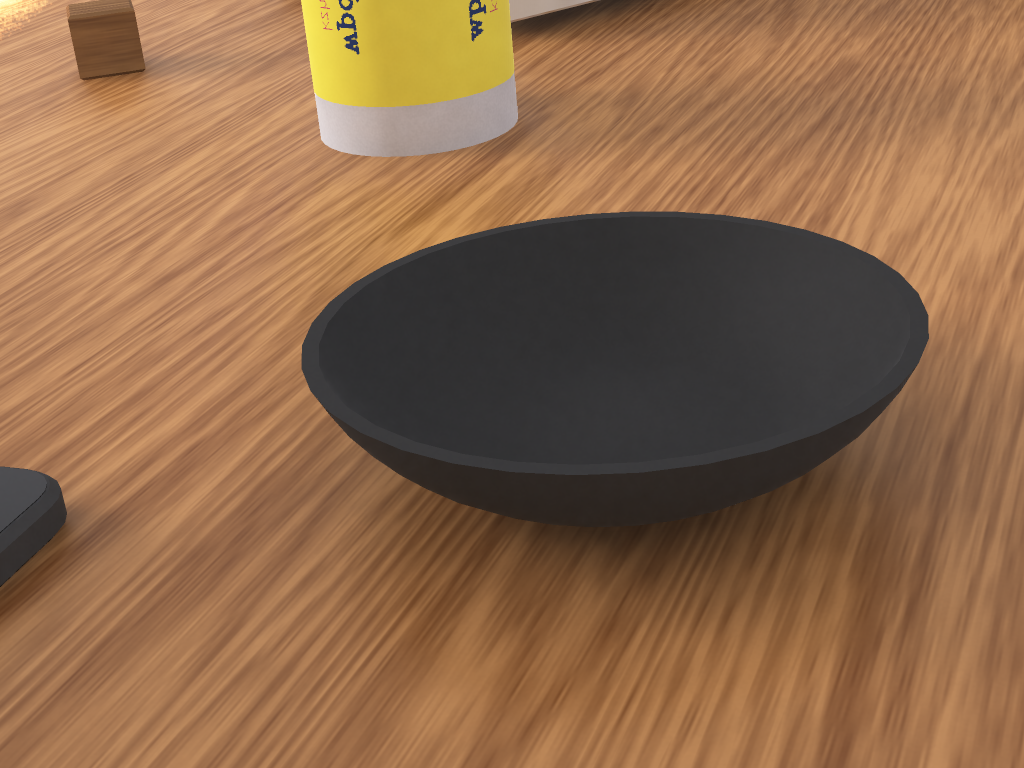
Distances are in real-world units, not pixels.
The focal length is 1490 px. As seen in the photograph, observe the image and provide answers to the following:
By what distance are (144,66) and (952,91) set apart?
0.291 metres

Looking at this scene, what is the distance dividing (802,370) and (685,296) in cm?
3.4

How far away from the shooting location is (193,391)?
12.03 inches

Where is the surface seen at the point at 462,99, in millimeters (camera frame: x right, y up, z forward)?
(-14, 83, 433)

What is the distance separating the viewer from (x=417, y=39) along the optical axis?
16.59 inches

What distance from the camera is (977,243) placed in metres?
0.342

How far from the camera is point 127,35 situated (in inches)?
21.59

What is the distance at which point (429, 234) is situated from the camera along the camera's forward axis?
0.377 metres

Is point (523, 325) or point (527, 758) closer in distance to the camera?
point (527, 758)

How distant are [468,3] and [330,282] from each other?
114mm

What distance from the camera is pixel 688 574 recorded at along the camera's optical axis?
232 mm

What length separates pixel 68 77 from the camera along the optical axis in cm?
55.8

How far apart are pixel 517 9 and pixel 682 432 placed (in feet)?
1.038

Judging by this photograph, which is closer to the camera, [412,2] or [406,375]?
[406,375]

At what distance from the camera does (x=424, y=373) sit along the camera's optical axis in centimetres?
28.2

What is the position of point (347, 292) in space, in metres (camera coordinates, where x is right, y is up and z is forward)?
(-0.031, 0.017, 0.280)

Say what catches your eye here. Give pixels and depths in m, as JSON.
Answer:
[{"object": "block", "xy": [105, 38], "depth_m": 0.547}]

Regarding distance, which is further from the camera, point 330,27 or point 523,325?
point 330,27
